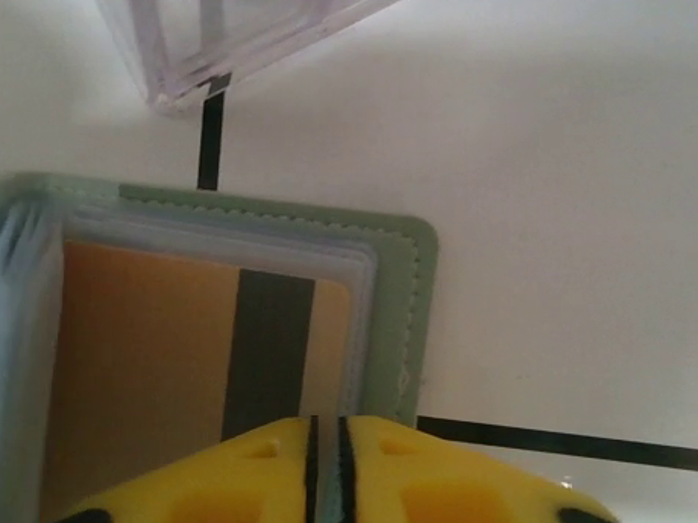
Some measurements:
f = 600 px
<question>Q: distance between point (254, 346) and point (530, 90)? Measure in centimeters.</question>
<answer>Approximately 6.5 centimetres.</answer>
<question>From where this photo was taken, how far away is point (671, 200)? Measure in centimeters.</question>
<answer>Maybe 10.4 centimetres.</answer>
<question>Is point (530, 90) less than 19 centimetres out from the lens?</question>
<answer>yes</answer>
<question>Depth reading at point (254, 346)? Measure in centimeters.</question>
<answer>About 10.4 centimetres from the camera.</answer>
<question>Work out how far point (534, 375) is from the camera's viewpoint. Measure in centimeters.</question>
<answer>Close to 11.0 centimetres.</answer>
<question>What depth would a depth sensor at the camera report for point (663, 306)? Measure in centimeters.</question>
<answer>Maybe 10.7 centimetres.</answer>
